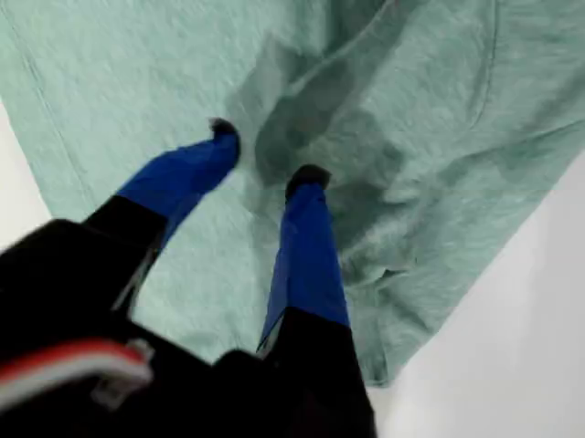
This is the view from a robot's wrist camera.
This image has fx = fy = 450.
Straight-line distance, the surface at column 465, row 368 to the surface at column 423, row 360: 22 millimeters.
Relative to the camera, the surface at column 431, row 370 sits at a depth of 255 millimeters.
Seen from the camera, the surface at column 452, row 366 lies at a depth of 250 millimeters.
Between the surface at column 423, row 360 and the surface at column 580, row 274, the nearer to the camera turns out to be the surface at column 580, row 274.
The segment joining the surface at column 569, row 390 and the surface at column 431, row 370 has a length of 66 millimeters.
